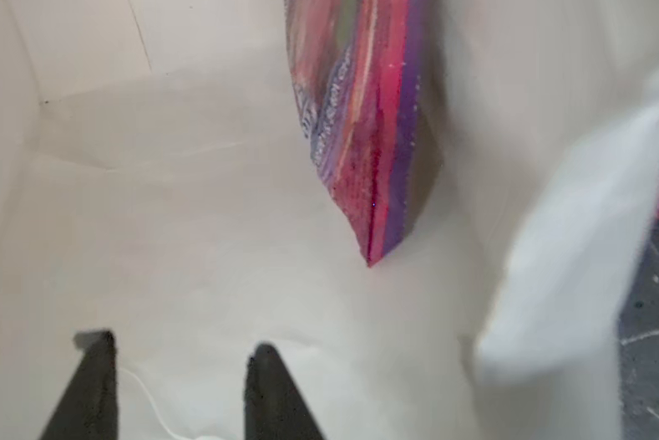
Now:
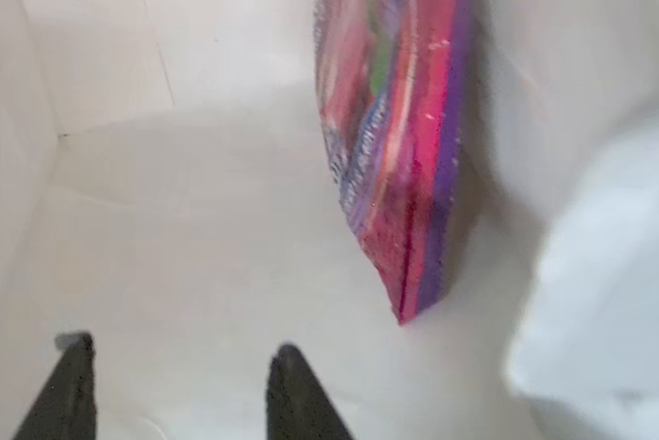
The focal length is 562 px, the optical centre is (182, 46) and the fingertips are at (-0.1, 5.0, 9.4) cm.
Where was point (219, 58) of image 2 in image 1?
[194, 23]
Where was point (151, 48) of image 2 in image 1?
[127, 15]
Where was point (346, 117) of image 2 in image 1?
[314, 73]
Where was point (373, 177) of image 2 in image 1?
[340, 127]
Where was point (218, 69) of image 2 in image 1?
[193, 34]
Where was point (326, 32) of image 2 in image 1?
out of view
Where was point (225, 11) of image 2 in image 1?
out of view
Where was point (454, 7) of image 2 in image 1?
out of view
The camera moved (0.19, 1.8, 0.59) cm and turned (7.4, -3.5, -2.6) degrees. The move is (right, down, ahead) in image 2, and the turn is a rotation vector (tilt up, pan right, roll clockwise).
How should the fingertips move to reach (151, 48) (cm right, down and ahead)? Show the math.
Same point in image 1: (127, 15)
Lens distortion: small, but non-square pixels can throw off triangulation
Depth by eye ~ 31.2 cm
Right of the camera = (x - centre x) * depth / focal length = (151 - 182) * 31.2 / 562 = -1.7 cm
Down from the camera = (y - centre y) * depth / focal length = (48 - 46) * 31.2 / 562 = 0.1 cm
Offset = (right, down, depth) - fingertips = (-1.7, 0.1, 31.2) - (-0.1, 5.0, 9.4) = (-1.6, -4.9, 21.8) cm
Between the fingers? no
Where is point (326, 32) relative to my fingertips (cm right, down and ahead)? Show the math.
Same point in image 1: out of view, so can't triangulate
Depth by eye ~ 22.6 cm
Right of the camera = (x - centre x) * depth / focal length = (326 - 182) * 22.6 / 562 = 5.8 cm
Down from the camera = (y - centre y) * depth / focal length = (32 - 46) * 22.6 / 562 = -0.6 cm
Offset = (right, down, depth) - fingertips = (5.8, -0.6, 22.6) - (-0.1, 5.0, 9.4) = (5.9, -5.6, 13.2) cm
Between the fingers? no
